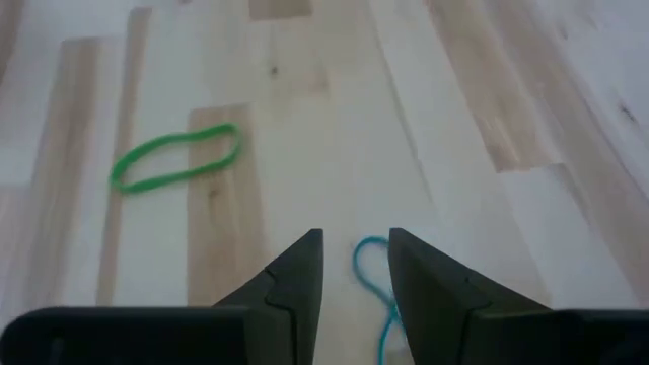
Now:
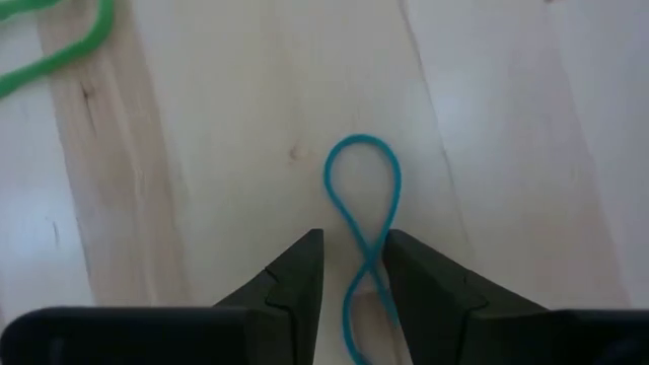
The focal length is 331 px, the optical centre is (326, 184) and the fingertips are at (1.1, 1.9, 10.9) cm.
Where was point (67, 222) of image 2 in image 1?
[179, 277]
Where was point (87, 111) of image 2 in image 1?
[210, 203]
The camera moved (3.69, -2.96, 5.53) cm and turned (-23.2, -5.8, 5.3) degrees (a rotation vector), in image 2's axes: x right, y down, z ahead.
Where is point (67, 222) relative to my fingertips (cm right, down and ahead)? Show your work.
Same point in image 1: (179, 277)
Lens distortion: small
With the camera's turn undone = (179, 277) rotated by (23.2, 5.8, -5.3) degrees = (225, 150)
Shift in x = 225 - 67 = 158 px
Pixels from centre = 225 - 326 = -101 px
Depth = (focal length * move right - pixels from centre * move ahead) / shift = (331 * 3.69 - (-101) * 5.53) / 158 = (1221.39 - (-558.53)) / 158 = 1779.92 / 158 = 11.3 cm
Right of the camera: about -9.0 cm
Down from the camera: about 1.3 cm
From the fingertips = (right, down, depth) - fingertips = (-9.0, 1.3, 11.3) - (1.1, 1.9, 10.9) = (-10.1, -0.6, 0.4) cm
Between the fingers? no
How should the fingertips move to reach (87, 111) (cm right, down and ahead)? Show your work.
Same point in image 1: (210, 203)
Lens distortion: small
With the camera's turn undone = (210, 203) rotated by (23.2, 5.8, -5.3) degrees = (238, 75)
Shift in x = 238 - 87 = 151 px
Pixels from centre = 238 - 326 = -88 px
Depth = (focal length * move right - pixels from centre * move ahead) / shift = (331 * 3.69 - (-88) * 5.53) / 151 = (1221.39 - (-486.64)) / 151 = 1708.03 / 151 = 11.3 cm
Right of the camera = (x - centre x) * depth / focal length = (87 - 326) * 11.3 / 331 = -8.2 cm
Down from the camera = (y - centre y) * depth / focal length = (111 - 184) * 11.3 / 331 = -2.5 cm
From the fingertips = (right, down, depth) - fingertips = (-8.2, -2.5, 11.3) - (1.1, 1.9, 10.9) = (-9.3, -4.4, 0.4) cm
Between the fingers? no
